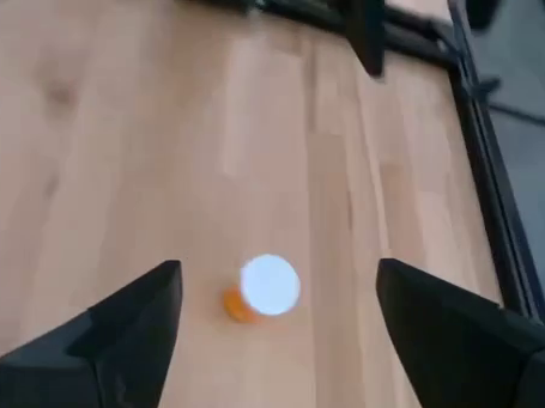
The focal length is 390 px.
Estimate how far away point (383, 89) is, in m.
0.51
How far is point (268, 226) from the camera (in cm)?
38.1
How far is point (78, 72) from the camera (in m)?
0.38
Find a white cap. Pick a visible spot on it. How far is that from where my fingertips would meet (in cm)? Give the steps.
Where the fingertips would meet: pixel (289, 280), depth: about 10.9 cm
White cap: pixel (270, 285), depth: about 28.6 cm
Forward = object depth - fingertip depth = 28.6 - 10.9 = 17.7 cm
Right of the fingertips: about 0.3 cm
Down from the fingertips: about 3.4 cm
Distance = sqrt(forward^2 + right^2 + down^2) = sqrt(17.7^2 + 0.3^2 + 3.4^2) = 18.0 cm
